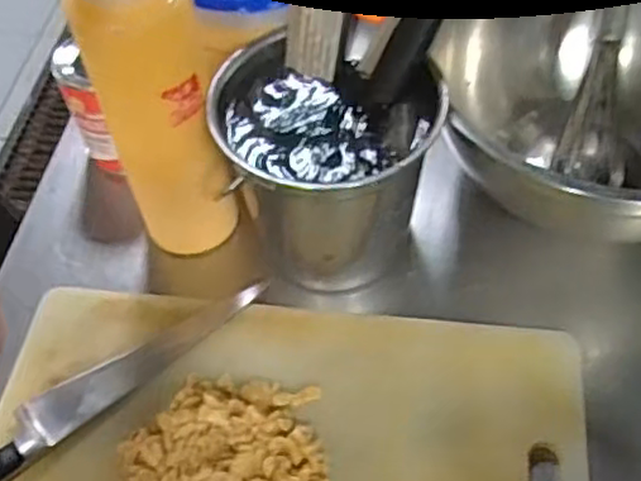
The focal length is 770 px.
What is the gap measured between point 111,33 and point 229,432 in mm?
256

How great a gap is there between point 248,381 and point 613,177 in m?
0.323

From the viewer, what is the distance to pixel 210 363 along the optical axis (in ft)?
1.832

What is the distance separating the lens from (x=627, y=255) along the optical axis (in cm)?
65.2

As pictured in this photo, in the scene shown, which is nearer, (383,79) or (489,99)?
(383,79)

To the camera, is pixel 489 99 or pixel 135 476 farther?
pixel 489 99

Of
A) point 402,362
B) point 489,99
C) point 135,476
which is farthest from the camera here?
point 489,99

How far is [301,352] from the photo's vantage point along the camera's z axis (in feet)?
1.841

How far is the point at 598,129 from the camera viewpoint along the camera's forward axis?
2.102ft

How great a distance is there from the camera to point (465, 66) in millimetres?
617

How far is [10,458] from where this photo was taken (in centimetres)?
50.6

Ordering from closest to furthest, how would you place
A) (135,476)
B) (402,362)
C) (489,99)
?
(135,476), (402,362), (489,99)

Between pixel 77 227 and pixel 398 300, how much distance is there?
0.917 ft

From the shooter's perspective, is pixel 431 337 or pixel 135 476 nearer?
pixel 135 476

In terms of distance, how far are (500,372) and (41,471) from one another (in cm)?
31.4

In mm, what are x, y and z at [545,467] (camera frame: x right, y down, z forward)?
(148, 149, 508)

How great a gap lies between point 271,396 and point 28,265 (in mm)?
253

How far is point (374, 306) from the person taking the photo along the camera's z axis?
2.052 feet

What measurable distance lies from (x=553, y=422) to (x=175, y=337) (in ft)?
0.899

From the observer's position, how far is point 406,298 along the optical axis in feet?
2.022

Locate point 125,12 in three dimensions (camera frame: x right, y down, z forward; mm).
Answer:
(-114, -134, 449)

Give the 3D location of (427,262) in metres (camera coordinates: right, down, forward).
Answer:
(0.085, 0.018, 0.611)

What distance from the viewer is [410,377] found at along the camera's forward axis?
1.753 ft
